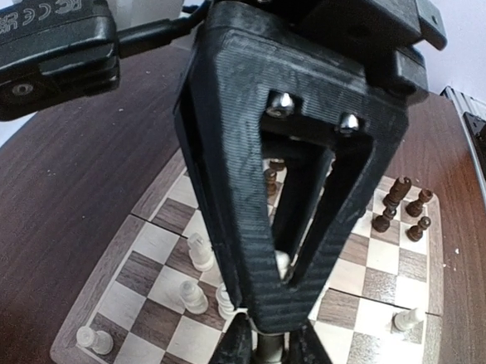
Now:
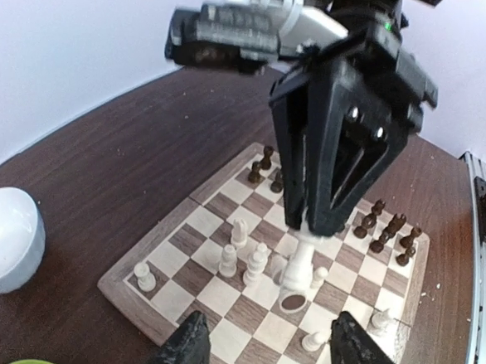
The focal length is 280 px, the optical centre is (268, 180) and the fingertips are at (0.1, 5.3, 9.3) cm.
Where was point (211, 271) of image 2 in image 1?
[176, 310]
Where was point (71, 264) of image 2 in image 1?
[22, 330]
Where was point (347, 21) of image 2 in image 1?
out of view
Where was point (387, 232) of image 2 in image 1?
[391, 203]
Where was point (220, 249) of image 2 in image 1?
[181, 279]
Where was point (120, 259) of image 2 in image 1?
[66, 318]
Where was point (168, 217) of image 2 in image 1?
[111, 247]
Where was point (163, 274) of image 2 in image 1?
[120, 326]
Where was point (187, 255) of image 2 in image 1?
[143, 295]
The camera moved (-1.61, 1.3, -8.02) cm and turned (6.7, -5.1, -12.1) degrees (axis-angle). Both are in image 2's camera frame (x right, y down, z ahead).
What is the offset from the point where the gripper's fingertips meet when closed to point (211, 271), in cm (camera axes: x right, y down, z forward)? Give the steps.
Same point in image 1: (176, 310)
Lens distortion: too large to triangulate
Estimated depth: about 25.5 cm
Right of the camera: about -5.5 cm
Down from the camera: about 8.7 cm
Offset = (right, down, depth) - fingertips = (-5.5, 8.7, 25.5) - (0.1, 5.3, 9.3) = (-5.6, 3.4, 16.2) cm
Would closing now pinch that exact spot? no
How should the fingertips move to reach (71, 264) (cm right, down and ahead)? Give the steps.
Same point in image 1: (22, 330)
Lens distortion: too large to triangulate
Estimated depth: about 24.5 cm
Right of the camera: about -21.5 cm
Down from the camera: about 9.2 cm
Offset = (right, down, depth) - fingertips = (-21.5, 9.2, 24.5) - (0.1, 5.3, 9.3) = (-21.6, 3.9, 15.2) cm
Would closing now pinch that exact spot? no
